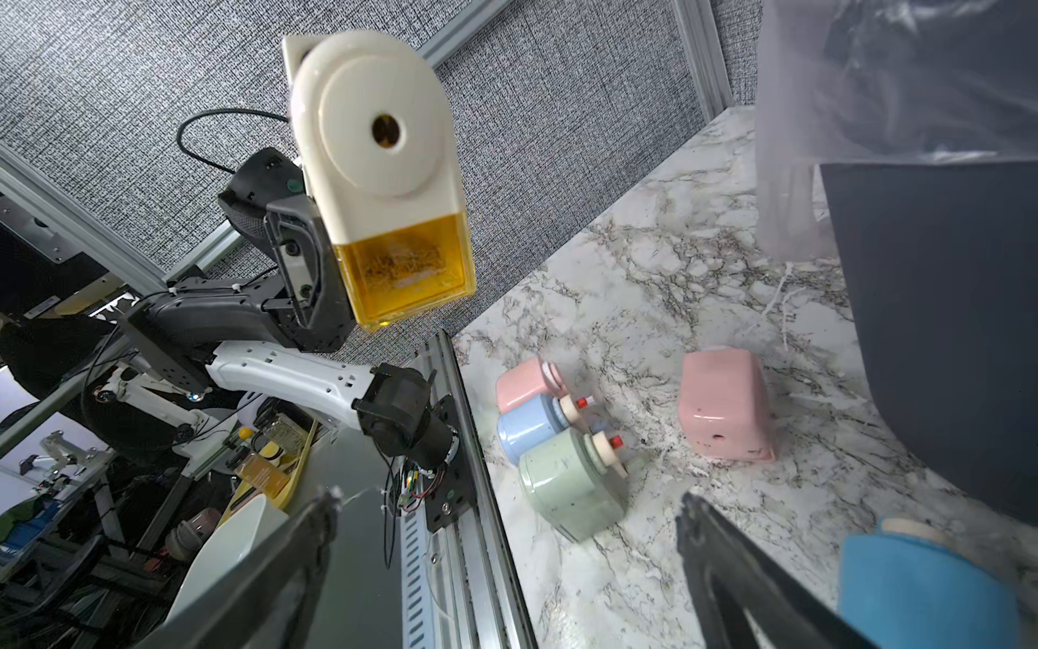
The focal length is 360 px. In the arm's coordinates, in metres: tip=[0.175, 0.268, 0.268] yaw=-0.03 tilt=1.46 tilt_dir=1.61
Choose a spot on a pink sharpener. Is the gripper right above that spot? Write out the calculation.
Pink sharpener: pixel (725, 412)
Going straight down, the gripper lands: below the picture
Gap right in the picture ~ 0.074 m
Gap up in the picture ~ 0.133 m
Picture right, in the arm's axes = (cos(yaw), sin(yaw)) = (cos(-0.03), sin(-0.03)) = (1.000, -0.030)
Picture up, in the arm's axes = (-sin(yaw), cos(yaw)) = (0.030, 1.000)
Move = gap right * picture right + gap up * picture up = 0.074 * (1.000, -0.030) + 0.133 * (0.030, 1.000) = (0.078, 0.131) m
New position = tip + move = (0.175, 0.268) + (0.078, 0.131) = (0.253, 0.399) m
Distance to move = sqrt(0.078**2 + 0.131**2) = 0.152 m
Lined up (within 0.02 m)? 0.152 >= 0.02, so no
